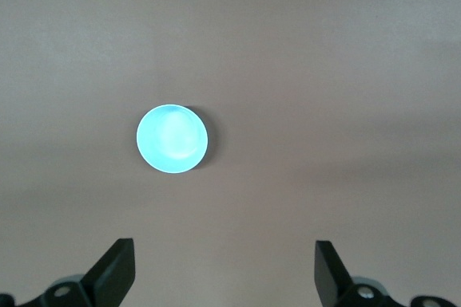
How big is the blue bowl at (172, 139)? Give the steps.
Actual span ≈ 12.1 cm
Edges: (137, 138), (207, 138)
Span in pixels = 207 − 137 = 70 px
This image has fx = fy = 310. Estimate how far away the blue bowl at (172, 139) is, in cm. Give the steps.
Depth = focal length × actual span / span in pixels = 310 × 12.1 / 70 = 53.6 cm
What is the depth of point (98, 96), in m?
0.550
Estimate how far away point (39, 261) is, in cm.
61.0
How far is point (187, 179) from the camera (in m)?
0.576
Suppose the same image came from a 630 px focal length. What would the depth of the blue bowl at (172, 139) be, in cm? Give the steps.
Depth = focal length × actual span / span in pixels = 630 × 12.1 / 70 = 108.9 cm
